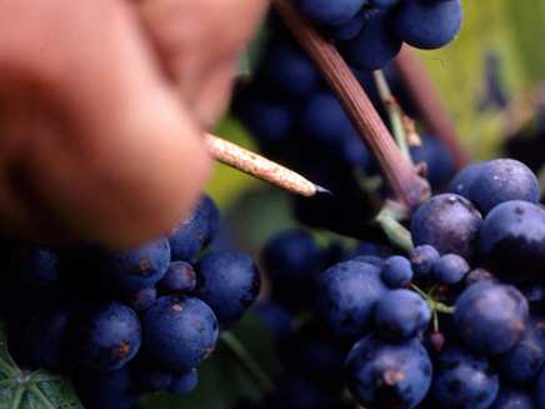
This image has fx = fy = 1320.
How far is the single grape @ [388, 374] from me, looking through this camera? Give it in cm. 21.2 centimetres
